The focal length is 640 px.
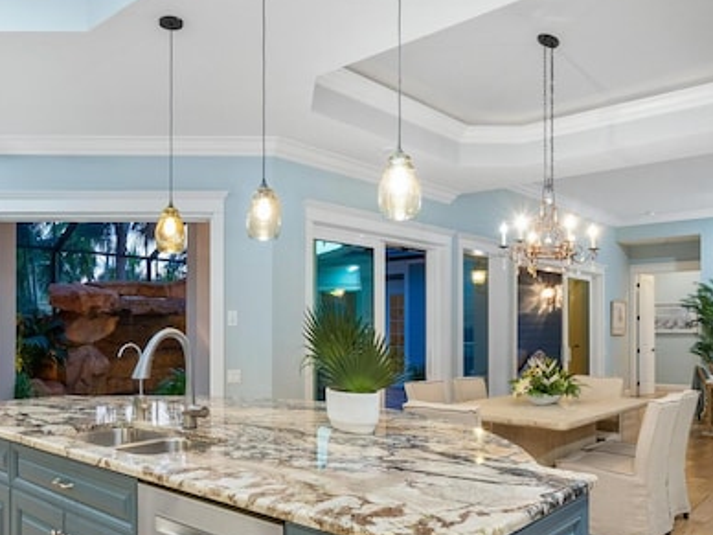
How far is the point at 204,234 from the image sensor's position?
6.52m

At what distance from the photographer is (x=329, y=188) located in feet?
17.4

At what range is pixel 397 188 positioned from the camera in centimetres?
238

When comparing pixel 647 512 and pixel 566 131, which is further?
pixel 566 131

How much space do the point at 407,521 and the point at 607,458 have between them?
322 cm

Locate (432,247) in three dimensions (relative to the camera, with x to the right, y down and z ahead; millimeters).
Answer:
(733, -183, 6467)

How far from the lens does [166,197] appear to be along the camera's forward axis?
475 cm

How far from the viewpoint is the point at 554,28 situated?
12.5ft

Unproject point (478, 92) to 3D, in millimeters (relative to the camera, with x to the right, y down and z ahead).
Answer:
(849, -1228, 4797)

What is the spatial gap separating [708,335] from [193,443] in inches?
345

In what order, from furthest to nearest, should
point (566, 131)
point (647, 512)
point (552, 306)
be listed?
point (552, 306)
point (566, 131)
point (647, 512)

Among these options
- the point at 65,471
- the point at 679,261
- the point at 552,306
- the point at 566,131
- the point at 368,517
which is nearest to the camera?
the point at 368,517

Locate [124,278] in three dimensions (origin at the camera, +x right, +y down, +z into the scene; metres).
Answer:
(-3.26, 0.15, 8.61)

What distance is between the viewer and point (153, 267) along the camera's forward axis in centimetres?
873

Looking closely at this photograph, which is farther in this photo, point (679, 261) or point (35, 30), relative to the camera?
point (679, 261)

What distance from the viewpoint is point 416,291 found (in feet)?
21.4

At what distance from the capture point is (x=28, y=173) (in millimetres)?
4695

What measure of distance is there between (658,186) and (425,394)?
4575 millimetres

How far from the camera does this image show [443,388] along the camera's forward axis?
4835mm

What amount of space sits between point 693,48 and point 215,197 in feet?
10.5

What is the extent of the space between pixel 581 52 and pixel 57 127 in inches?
138

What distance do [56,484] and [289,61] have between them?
95.7 inches

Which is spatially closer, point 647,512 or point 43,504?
point 43,504
